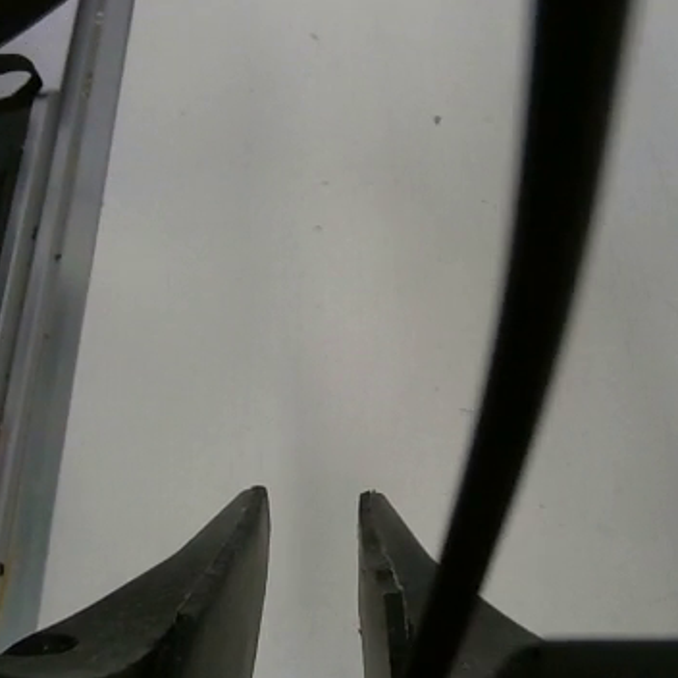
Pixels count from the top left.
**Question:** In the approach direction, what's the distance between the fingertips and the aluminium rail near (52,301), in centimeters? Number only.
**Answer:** 25

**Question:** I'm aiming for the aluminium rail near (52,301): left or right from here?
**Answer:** left

